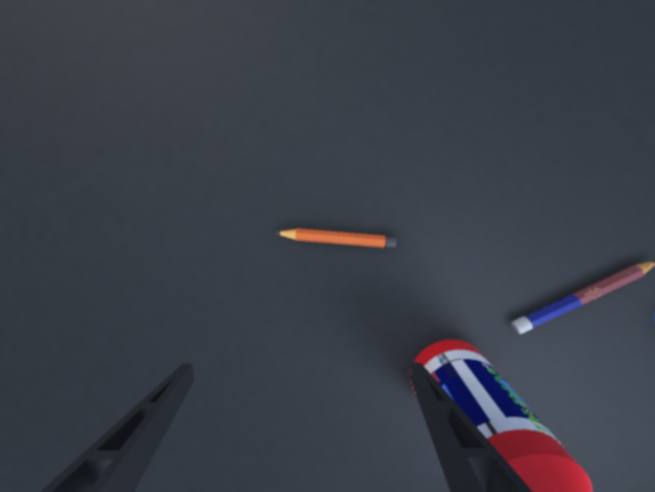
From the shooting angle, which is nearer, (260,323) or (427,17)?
(427,17)

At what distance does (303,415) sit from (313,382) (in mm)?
36

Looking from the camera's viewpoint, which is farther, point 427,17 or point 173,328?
point 173,328

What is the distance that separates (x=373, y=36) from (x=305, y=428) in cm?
32.1

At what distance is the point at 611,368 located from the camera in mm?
262

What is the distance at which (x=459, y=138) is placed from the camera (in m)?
0.212

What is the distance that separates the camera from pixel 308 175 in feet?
0.710

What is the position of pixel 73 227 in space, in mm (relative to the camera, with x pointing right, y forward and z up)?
(-193, 222, 14)

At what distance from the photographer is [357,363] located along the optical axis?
0.838 ft

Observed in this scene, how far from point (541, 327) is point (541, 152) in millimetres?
145

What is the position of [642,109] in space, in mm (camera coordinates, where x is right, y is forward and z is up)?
(225, 210, 98)

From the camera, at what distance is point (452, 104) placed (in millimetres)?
206

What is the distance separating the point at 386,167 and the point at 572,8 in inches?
6.15

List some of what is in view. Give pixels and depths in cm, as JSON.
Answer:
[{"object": "pencil", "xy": [340, 238], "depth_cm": 21.9}, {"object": "bottle", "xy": [504, 417], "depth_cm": 17.2}]

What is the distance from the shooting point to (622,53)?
201 mm

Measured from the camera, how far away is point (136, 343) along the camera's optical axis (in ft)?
0.809

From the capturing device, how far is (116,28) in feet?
0.628

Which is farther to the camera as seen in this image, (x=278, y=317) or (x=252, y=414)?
(x=252, y=414)
